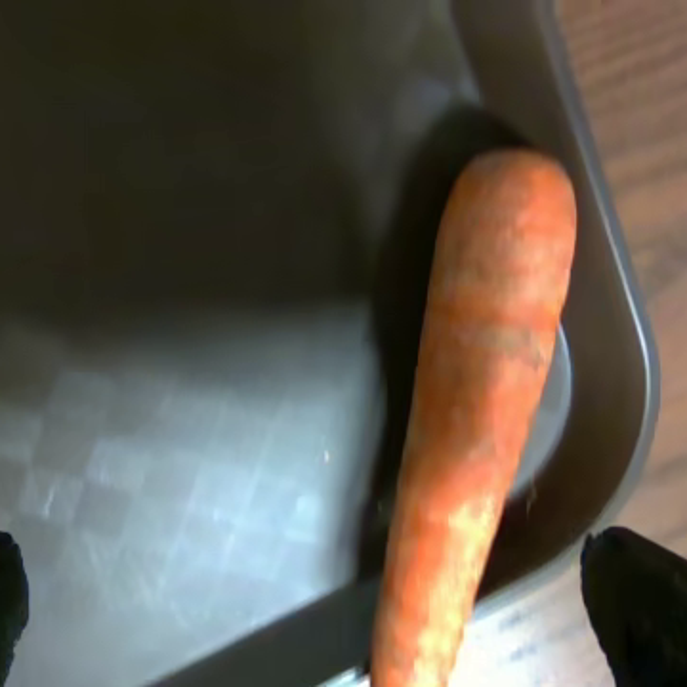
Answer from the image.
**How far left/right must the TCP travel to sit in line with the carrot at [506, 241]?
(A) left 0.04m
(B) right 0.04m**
B

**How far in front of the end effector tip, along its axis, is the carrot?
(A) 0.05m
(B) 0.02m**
A

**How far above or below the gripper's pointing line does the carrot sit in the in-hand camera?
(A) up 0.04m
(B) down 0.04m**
A

